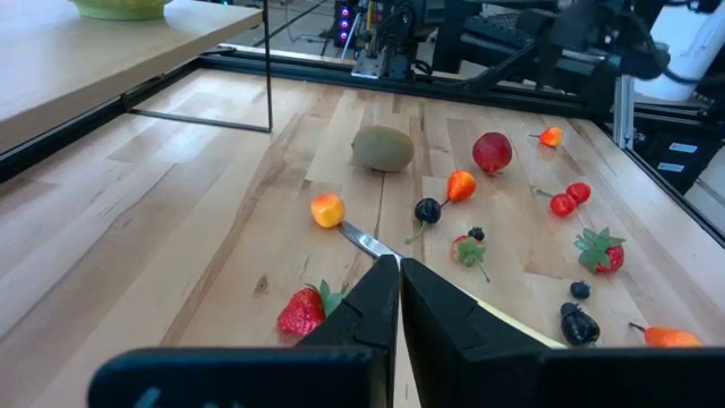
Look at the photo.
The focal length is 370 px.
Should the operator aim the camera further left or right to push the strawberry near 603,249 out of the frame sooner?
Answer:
left
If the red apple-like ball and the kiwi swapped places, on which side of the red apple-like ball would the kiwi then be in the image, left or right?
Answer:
right
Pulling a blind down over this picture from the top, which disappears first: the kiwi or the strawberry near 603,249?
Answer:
the kiwi
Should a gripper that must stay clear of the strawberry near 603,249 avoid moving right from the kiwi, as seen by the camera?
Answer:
yes
